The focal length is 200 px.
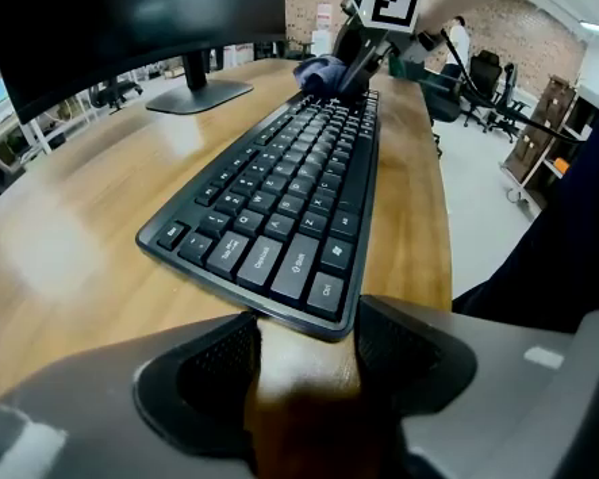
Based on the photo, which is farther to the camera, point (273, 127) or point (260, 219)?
point (273, 127)

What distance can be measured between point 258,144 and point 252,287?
0.467 feet

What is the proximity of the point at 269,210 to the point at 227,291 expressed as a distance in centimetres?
5.9

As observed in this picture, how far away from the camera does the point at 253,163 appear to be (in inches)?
6.50

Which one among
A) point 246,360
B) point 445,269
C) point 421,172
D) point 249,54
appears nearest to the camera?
point 246,360

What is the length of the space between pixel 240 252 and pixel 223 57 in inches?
153.11

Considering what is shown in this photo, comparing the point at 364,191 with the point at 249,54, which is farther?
the point at 249,54

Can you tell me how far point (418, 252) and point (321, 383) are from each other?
0.369ft

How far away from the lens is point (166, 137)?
0.231m

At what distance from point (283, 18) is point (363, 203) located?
1.993 ft

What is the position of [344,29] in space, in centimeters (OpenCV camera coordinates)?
(6.7, -31.0, 20.3)

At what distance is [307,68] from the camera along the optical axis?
0.825 feet

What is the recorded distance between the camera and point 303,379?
0.327ft

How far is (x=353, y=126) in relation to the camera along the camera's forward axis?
224mm

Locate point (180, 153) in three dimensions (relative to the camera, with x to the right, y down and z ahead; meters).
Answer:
(-0.143, -0.098, 0.208)

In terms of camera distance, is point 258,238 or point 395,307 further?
point 258,238

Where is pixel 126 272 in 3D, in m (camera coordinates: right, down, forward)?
(-0.126, 0.029, 0.126)

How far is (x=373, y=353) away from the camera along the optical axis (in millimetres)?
84

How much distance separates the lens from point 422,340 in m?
0.057

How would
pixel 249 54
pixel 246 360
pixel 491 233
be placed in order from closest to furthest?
1. pixel 246 360
2. pixel 491 233
3. pixel 249 54

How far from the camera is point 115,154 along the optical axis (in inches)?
8.18

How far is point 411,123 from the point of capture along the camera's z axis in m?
0.287

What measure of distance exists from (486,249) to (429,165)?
4.293 feet
